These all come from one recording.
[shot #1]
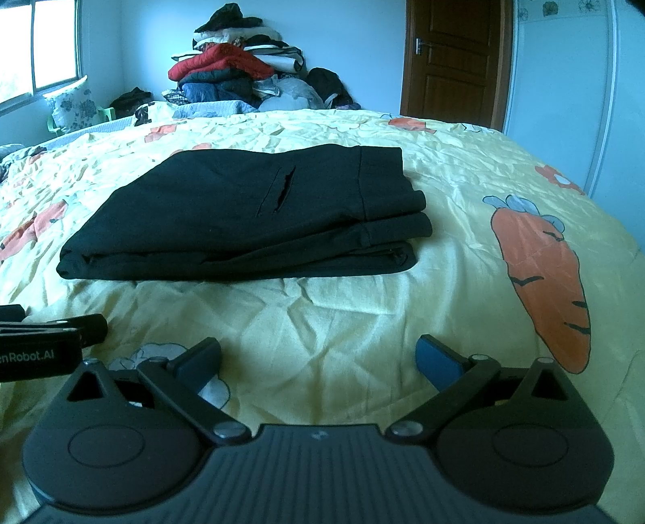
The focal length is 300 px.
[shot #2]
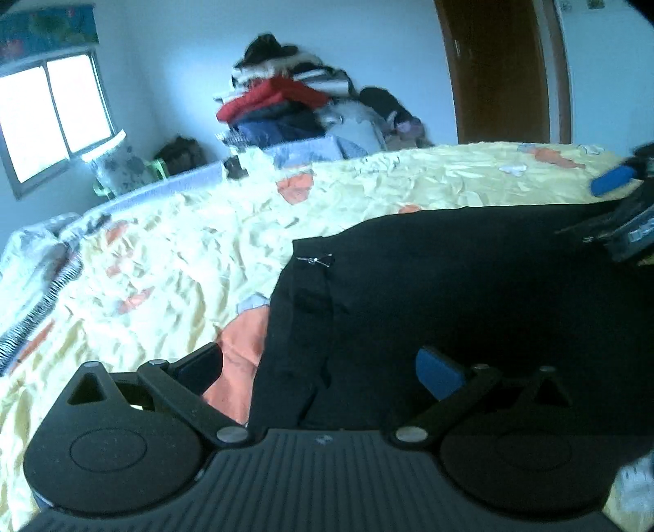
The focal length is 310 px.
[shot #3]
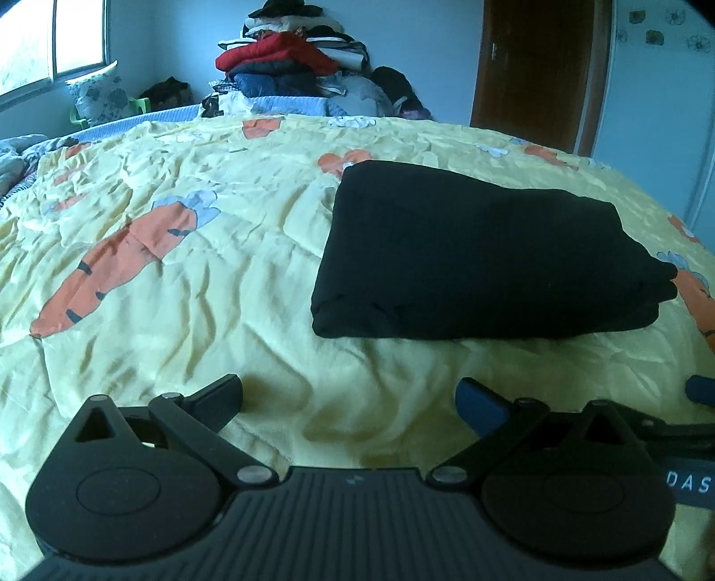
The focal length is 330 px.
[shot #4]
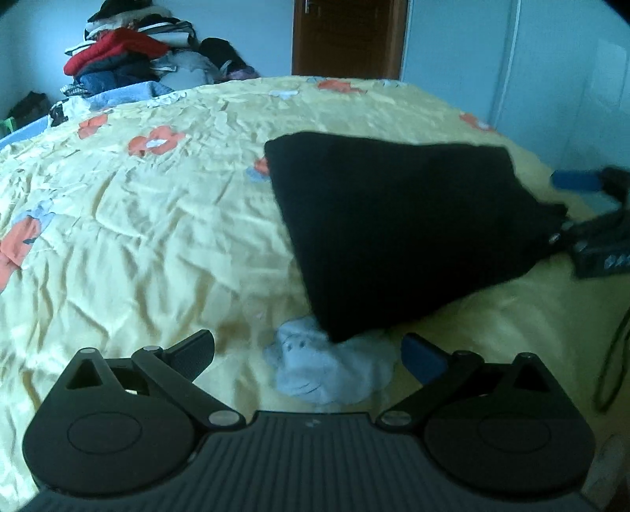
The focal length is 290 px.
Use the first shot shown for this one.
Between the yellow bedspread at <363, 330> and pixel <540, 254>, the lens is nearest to the yellow bedspread at <363, 330>.
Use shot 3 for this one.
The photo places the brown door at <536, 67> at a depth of 1.669 meters.
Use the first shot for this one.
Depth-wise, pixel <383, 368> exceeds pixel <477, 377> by 0.058 meters.
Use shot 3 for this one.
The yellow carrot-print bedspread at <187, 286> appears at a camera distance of 0.204 meters.
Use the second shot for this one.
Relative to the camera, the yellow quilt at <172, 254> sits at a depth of 0.477 meters.
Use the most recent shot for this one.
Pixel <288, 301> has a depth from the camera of 0.177 meters.
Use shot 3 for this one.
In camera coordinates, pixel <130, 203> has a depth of 0.308 meters.
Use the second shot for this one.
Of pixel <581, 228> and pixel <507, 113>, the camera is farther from pixel <507, 113>.
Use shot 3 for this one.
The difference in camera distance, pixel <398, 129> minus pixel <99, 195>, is 0.234 meters.
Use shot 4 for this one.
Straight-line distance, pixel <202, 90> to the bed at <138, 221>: 0.515 meters.
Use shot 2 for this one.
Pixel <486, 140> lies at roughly 2.018 meters from the camera.
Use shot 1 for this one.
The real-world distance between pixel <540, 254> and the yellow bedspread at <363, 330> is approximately 0.174 meters.
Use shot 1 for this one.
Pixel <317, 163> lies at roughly 0.258 meters from the camera.
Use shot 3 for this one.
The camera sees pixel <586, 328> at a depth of 0.171 meters.
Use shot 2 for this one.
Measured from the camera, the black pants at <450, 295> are 0.237 meters away.
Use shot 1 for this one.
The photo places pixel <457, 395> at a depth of 0.065 meters.
